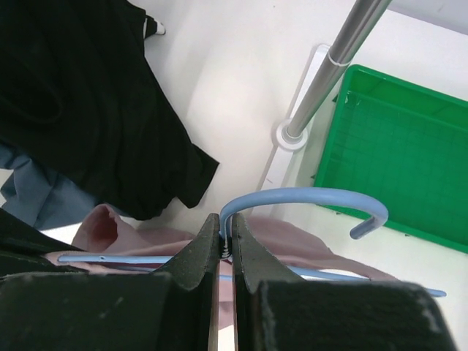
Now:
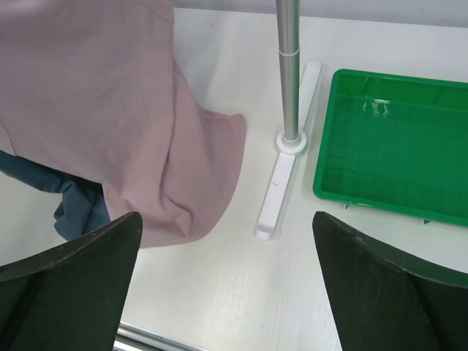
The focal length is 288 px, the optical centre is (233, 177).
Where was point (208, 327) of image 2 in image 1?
hidden
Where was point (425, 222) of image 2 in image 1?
[405, 236]
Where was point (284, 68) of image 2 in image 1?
[326, 75]
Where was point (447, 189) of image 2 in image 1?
[430, 203]
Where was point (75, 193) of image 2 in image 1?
[32, 172]
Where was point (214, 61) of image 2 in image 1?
[210, 21]
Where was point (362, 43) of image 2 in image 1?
[374, 33]
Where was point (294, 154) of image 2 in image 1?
[292, 151]
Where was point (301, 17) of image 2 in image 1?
out of view
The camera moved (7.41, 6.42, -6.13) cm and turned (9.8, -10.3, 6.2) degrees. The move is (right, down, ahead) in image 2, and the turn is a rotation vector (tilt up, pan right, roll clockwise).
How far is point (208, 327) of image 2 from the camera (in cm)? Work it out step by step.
Same point in image 1: hidden, so can't triangulate
Depth by eye ≈ 47.1 cm
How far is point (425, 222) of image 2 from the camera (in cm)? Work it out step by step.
Same point in image 1: (405, 236)
Lens distortion: small
With the camera's turn undone = (405, 236) rotated by (-9.8, 10.3, -6.2) degrees = (506, 276)
Parallax in x = 506 - 425 = 81 px
Pixels from centre = 506 - 233 = 273 px
Depth = (focal length · move right - pixels from centre · move ahead) / parallax = (288 · 7.41 - 273 · (-6.13)) / 81 = (2134.08 - (-1673.49)) / 81 = 3807.57 / 81 = 47.0 cm
